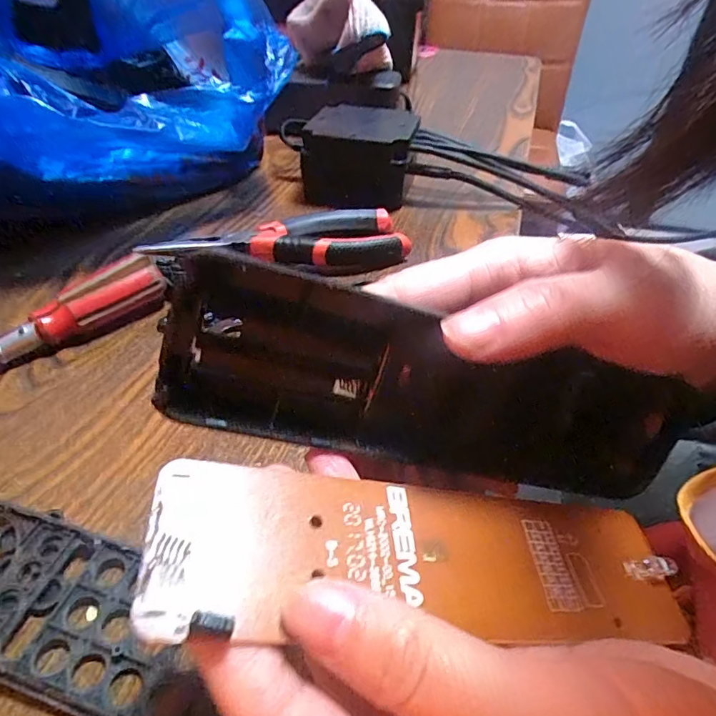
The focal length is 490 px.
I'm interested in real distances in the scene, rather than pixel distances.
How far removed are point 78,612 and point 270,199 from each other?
0.294 meters

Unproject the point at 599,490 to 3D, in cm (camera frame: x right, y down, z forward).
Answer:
(8.3, 4.5, 16.8)

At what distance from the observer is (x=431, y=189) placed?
385mm

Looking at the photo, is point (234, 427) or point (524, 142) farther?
point (524, 142)

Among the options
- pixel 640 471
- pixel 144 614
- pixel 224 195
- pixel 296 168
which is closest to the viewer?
pixel 144 614

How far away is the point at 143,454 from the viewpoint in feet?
0.646

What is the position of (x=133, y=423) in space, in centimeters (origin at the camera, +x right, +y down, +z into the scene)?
(-9.5, 2.8, 20.8)

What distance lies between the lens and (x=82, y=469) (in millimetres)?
191

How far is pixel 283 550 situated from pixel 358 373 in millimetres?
48

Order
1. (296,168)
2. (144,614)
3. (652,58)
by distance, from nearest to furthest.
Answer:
(144,614) → (296,168) → (652,58)

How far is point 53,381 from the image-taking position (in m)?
0.225

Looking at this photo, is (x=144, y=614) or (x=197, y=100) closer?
(x=144, y=614)

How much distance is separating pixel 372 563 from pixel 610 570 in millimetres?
75

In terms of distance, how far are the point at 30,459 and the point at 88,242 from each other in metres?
0.168

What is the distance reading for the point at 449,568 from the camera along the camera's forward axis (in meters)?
0.122

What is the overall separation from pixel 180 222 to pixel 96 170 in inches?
2.19

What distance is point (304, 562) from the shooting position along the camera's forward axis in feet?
0.358

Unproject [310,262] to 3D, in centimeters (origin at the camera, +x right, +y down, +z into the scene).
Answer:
(-2.8, -5.6, 29.0)

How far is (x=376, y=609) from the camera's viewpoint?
95mm

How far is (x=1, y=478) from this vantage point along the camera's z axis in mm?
188

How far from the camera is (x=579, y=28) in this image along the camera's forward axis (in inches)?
44.11

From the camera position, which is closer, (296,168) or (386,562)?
(386,562)

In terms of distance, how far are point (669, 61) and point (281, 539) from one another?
180.1cm
